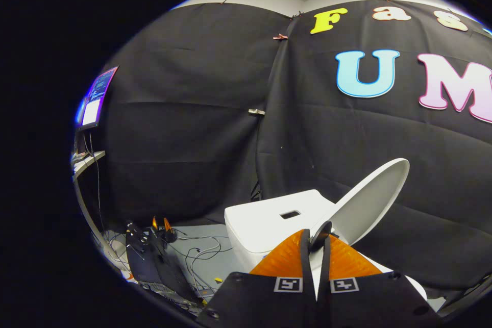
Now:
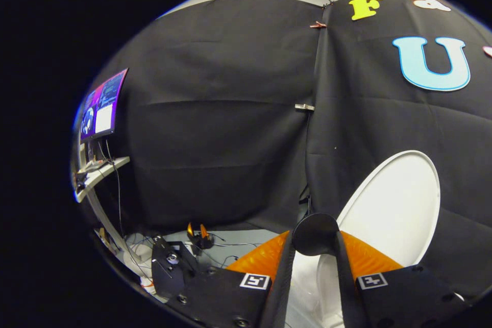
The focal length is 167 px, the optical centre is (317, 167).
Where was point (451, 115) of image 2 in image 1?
[375, 117]
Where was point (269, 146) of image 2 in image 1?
[224, 145]
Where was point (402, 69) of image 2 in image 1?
[337, 80]
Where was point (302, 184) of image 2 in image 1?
[253, 180]
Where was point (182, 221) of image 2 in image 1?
[148, 215]
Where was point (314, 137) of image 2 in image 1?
[262, 138]
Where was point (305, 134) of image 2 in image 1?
[256, 135]
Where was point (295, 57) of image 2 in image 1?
[253, 67]
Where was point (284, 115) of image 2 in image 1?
[239, 118]
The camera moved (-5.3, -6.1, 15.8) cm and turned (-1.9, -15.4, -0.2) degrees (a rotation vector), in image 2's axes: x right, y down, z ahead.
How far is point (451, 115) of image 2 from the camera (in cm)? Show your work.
Same point in image 1: (375, 117)
Lens distortion: too large to triangulate
Estimated depth ≈ 42.4 cm
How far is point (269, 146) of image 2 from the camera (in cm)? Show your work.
Same point in image 1: (224, 145)
Lens distortion: too large to triangulate
Estimated depth ≈ 89.4 cm
